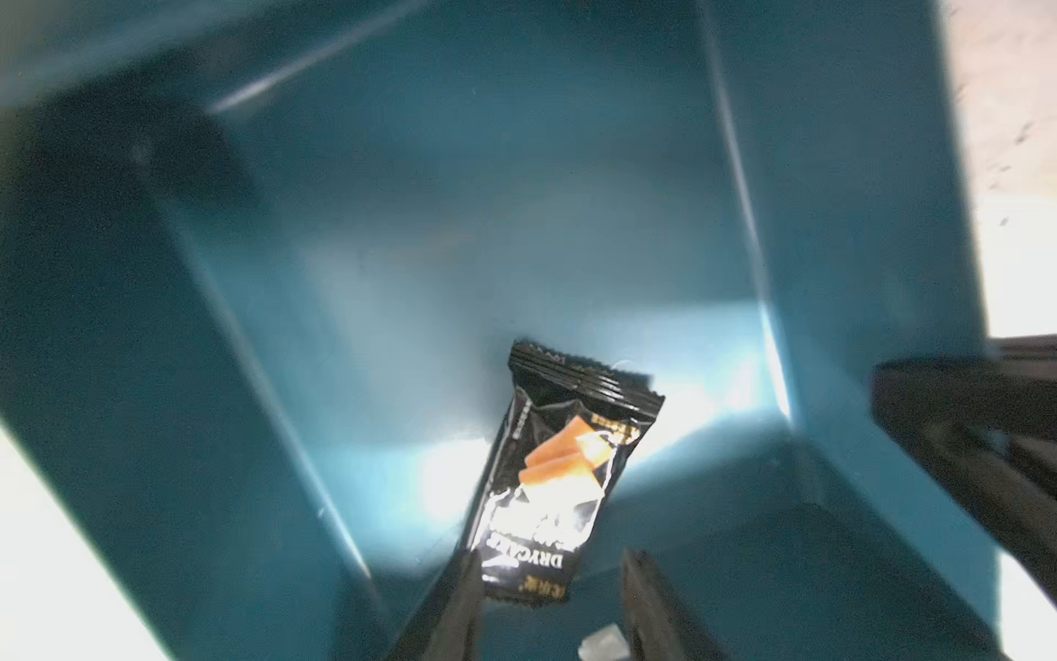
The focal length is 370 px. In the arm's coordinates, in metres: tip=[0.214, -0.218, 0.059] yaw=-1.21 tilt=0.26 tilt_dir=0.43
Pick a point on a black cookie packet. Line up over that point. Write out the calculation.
Black cookie packet: at (581, 414)
Where the gripper would land: (540, 470)
Gap right in the picture ≈ 0.014 m
Gap up in the picture ≈ 0.020 m
Picture right, in the arm's axes = (cos(yaw), sin(yaw)) = (cos(-1.21), sin(-1.21)) = (0.353, -0.936)
Picture up, in the arm's axes = (-sin(yaw), cos(yaw)) = (0.936, 0.353)
Move = gap right · picture right + gap up · picture up = 0.014 · (0.353, -0.936) + 0.020 · (0.936, 0.353) = (0.024, -0.006) m
Goal = tip + move = (0.214, -0.218) + (0.024, -0.006) = (0.238, -0.224) m
Distance to move = √(0.024² + (-0.006)²) = 0.025 m
Lined up already (within 0.02 m)? 0.025 ≥ 0.02, so no
